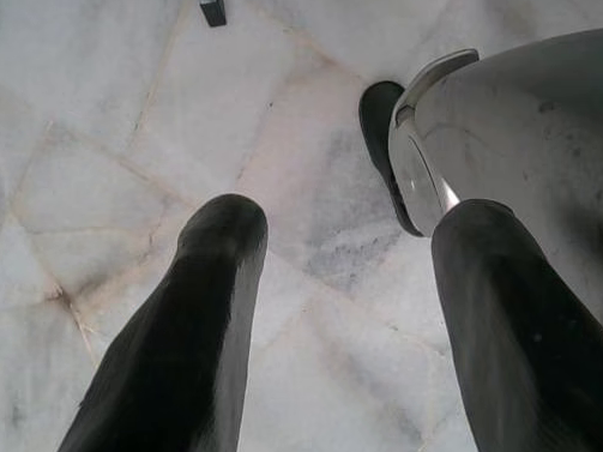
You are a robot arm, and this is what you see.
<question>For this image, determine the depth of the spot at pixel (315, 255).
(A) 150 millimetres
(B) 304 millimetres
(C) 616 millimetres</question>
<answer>(C) 616 millimetres</answer>
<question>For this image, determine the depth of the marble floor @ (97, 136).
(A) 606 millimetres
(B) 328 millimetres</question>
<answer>(A) 606 millimetres</answer>
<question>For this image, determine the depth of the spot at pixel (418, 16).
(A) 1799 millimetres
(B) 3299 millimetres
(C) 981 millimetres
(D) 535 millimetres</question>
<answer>(D) 535 millimetres</answer>
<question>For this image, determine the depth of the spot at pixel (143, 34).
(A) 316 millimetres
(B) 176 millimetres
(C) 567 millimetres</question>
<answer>(C) 567 millimetres</answer>
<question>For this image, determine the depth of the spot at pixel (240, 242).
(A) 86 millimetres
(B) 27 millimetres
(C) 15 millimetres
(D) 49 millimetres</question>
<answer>(A) 86 millimetres</answer>
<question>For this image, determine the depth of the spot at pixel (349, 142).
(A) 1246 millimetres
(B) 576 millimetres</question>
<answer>(B) 576 millimetres</answer>
